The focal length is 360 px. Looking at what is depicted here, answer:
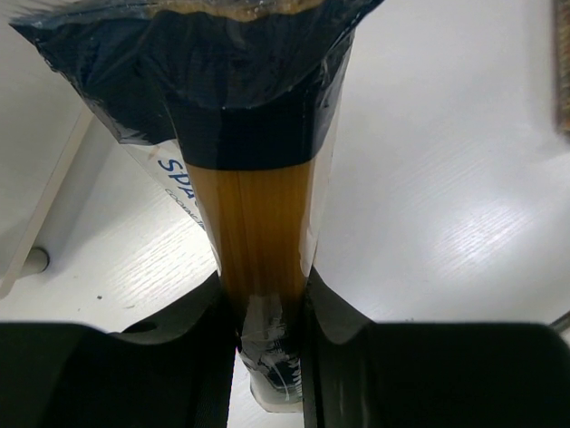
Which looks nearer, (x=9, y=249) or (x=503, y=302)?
(x=9, y=249)

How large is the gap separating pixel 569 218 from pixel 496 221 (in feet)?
0.234

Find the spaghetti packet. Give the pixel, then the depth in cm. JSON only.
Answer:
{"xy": [261, 210], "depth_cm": 7.7}

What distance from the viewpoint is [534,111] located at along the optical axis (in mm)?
331

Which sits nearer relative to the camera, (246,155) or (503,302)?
(246,155)

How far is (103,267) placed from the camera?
327 millimetres

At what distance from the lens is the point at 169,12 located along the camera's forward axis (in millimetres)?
63

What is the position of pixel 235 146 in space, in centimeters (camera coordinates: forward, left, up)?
(6.7, 0.9, 1.3)

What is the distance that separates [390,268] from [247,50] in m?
0.301

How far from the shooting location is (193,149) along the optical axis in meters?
0.069

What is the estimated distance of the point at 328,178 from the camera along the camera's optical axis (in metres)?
0.326

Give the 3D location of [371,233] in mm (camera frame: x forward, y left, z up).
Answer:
(331, -81, -18)

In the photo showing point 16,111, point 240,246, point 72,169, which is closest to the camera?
point 240,246

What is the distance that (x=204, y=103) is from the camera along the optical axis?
62 mm

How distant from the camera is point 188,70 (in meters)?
0.062

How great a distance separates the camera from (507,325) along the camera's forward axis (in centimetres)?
3.5

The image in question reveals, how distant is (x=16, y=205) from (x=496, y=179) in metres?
0.402

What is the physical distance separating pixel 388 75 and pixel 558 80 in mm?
159
